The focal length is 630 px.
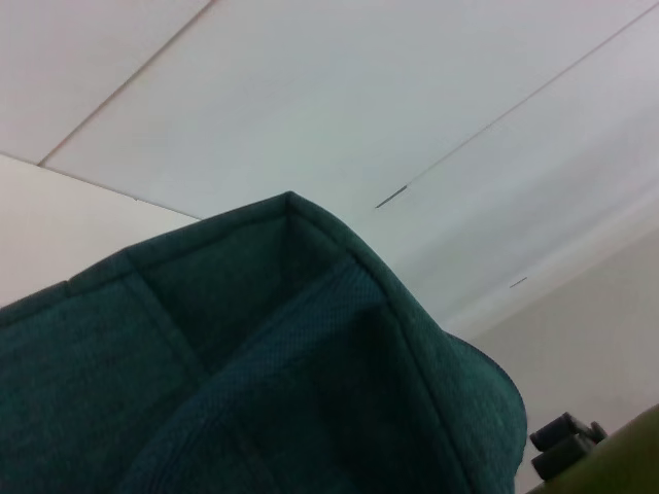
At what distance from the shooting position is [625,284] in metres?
1.590

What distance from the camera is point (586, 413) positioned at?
160.9cm

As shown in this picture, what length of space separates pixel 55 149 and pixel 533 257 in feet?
3.400

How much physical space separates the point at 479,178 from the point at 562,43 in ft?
0.736

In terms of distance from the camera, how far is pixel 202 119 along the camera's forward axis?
1.520 feet

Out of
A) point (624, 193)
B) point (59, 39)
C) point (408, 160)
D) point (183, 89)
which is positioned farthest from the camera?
point (624, 193)

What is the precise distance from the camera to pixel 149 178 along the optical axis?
497mm

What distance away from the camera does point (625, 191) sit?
1132 millimetres

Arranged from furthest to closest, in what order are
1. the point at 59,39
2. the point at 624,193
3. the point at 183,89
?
the point at 624,193 → the point at 183,89 → the point at 59,39

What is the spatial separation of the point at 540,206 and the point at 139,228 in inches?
27.37

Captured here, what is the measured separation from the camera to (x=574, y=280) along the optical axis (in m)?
1.637

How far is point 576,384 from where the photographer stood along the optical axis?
162.2 cm

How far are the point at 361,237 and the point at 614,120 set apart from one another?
35.6 cm

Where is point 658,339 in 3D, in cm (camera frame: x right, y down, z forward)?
(82.7, 21.9, 156.2)

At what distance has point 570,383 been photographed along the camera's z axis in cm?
162.6

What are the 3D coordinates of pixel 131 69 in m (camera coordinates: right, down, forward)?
(-0.119, -0.113, 0.393)

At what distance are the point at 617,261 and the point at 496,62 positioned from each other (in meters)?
1.203

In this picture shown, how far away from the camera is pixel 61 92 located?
38.5cm

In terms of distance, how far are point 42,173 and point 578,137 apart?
646 mm

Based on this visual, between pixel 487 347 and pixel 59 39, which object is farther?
pixel 487 347

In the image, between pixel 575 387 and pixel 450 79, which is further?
pixel 575 387

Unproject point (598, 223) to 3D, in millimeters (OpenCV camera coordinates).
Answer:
(544, -52, 1248)

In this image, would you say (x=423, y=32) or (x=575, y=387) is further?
(x=575, y=387)
